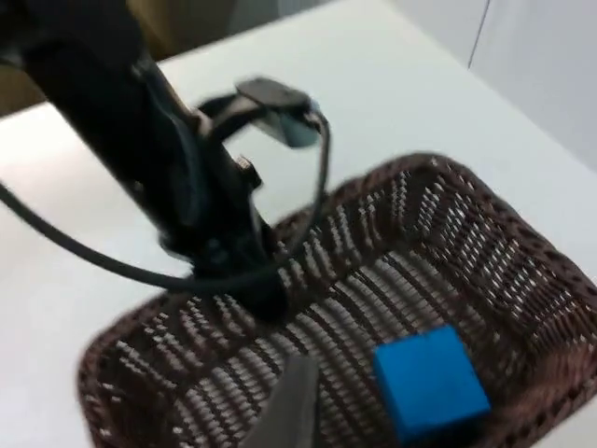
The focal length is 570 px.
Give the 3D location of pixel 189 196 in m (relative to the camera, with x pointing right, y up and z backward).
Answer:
(-0.059, 0.024, -0.313)

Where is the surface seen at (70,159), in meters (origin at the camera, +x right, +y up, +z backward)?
(-0.255, 0.091, -0.645)

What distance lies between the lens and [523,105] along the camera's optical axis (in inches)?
27.52

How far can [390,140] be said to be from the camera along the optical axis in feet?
2.21

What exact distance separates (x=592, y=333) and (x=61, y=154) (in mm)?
558

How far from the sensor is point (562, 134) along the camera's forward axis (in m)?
0.67

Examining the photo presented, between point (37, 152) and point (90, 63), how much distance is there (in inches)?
17.12

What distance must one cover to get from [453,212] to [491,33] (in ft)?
1.07

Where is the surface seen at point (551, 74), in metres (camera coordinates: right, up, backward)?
(0.286, 0.187, -0.645)

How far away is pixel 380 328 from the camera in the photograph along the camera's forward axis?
0.50m

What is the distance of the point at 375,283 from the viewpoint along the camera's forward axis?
52.8cm

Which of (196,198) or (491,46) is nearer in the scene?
(196,198)

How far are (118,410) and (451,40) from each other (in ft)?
2.02

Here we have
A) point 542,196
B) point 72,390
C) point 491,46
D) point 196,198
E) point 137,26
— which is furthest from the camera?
point 491,46

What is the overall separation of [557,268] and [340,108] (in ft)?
1.21

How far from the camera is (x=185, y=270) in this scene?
0.56 meters

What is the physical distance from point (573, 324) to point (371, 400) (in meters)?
0.16

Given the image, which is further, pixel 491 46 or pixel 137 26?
pixel 491 46

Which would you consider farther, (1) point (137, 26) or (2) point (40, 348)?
(2) point (40, 348)

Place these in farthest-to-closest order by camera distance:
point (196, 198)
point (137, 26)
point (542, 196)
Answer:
1. point (542, 196)
2. point (196, 198)
3. point (137, 26)

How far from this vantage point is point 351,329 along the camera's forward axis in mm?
501

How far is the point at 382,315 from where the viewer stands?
50.9cm

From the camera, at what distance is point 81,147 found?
656 mm
